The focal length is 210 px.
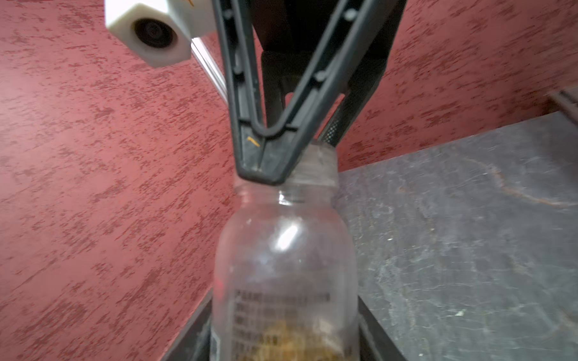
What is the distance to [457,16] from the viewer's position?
0.440 meters

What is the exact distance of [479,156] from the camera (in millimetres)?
421

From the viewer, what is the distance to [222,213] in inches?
26.05

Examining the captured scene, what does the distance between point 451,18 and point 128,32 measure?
582 millimetres

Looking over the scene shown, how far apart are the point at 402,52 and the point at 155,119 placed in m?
0.633

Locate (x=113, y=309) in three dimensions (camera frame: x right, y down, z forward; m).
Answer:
(-0.355, 0.243, 0.427)

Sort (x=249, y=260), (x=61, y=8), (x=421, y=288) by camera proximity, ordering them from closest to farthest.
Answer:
(x=249, y=260) < (x=421, y=288) < (x=61, y=8)

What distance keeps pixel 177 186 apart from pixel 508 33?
789 millimetres

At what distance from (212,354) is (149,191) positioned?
1.820 feet

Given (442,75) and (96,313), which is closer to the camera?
(96,313)

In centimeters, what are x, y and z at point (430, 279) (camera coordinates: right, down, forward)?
(18.9, 12.4, 29.5)

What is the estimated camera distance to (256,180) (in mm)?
64

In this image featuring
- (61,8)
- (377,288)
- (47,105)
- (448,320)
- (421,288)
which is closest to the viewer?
(448,320)

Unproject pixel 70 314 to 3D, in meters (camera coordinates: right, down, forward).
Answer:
(-0.396, 0.226, 0.380)

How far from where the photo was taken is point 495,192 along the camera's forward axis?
0.345 metres

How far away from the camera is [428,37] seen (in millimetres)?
474

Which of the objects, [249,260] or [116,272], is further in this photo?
[116,272]

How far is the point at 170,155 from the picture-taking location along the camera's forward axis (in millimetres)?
574

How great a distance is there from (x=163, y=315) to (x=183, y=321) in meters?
0.053

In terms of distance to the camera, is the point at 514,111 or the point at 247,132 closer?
the point at 247,132

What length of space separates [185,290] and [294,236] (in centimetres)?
59.6

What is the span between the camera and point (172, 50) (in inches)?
4.80

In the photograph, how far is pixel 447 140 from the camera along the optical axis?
1.872 feet
